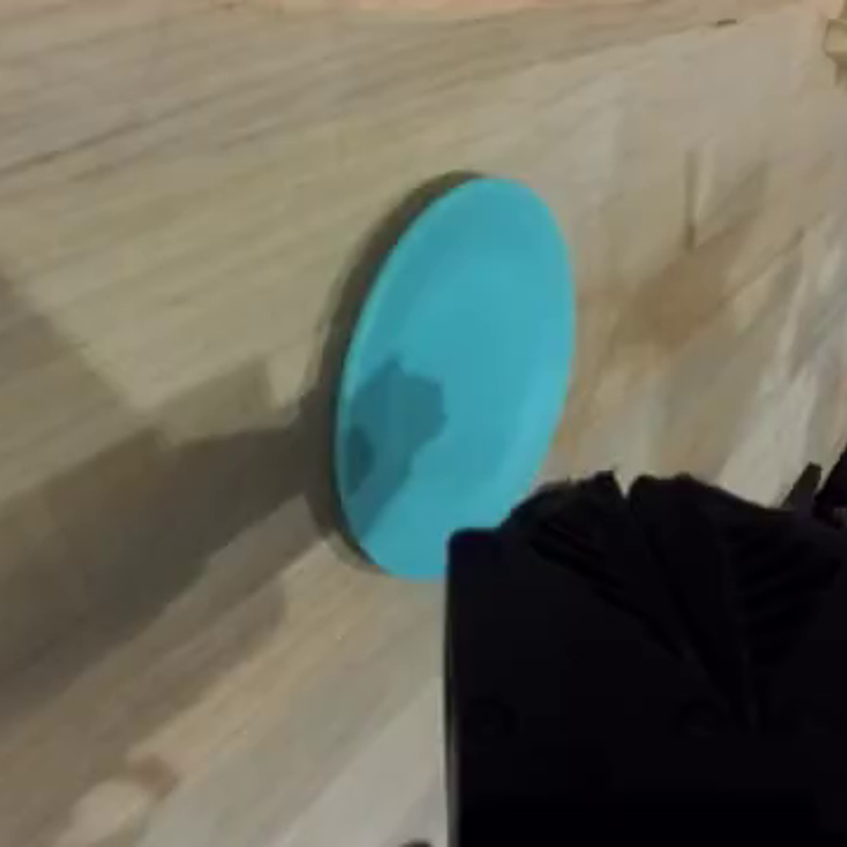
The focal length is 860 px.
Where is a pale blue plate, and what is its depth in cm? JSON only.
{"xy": [459, 356], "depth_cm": 24.4}
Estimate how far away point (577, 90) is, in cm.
26.6
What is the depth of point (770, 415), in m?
0.592
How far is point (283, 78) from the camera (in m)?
0.171
